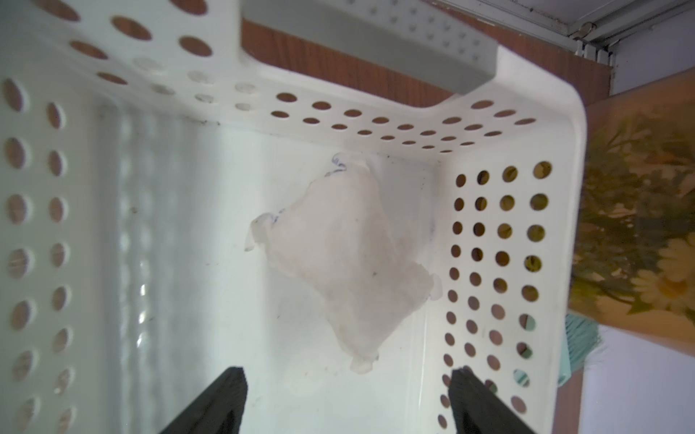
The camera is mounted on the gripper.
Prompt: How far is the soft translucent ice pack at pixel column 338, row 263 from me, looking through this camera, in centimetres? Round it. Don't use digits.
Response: eleven centimetres

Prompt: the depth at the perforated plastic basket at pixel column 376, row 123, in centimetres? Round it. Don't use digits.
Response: twelve centimetres

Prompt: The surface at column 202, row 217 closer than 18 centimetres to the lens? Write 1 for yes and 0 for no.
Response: 1

